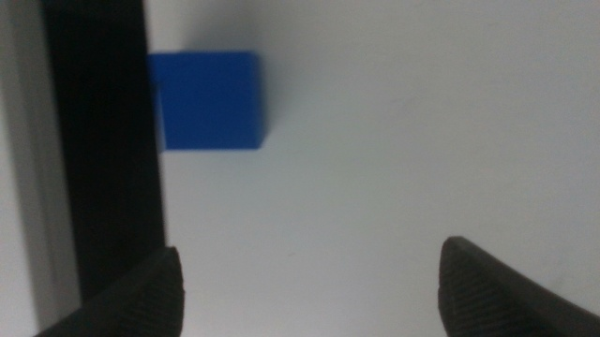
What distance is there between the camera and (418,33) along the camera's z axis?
0.254 metres

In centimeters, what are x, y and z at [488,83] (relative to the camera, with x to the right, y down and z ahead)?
(11.5, -5.2, 25.9)

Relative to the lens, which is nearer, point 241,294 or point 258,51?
point 258,51

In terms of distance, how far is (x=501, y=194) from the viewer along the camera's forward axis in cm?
27.1

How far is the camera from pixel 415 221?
0.277m

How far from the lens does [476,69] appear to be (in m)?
0.258

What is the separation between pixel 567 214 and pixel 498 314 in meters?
0.224

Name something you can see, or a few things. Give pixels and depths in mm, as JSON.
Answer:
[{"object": "blue cube", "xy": [208, 99], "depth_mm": 205}]

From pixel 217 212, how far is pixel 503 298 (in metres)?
0.217

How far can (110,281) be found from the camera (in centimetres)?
29.2

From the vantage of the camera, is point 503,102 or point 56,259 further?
point 56,259

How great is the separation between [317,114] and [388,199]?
72 mm

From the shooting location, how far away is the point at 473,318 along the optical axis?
100mm

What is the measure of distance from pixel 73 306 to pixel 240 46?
212mm

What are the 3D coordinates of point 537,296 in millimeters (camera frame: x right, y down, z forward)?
(47, 25, 84)

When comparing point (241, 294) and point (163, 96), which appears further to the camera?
point (241, 294)

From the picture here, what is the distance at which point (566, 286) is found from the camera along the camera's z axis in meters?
0.280

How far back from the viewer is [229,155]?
10.79 inches
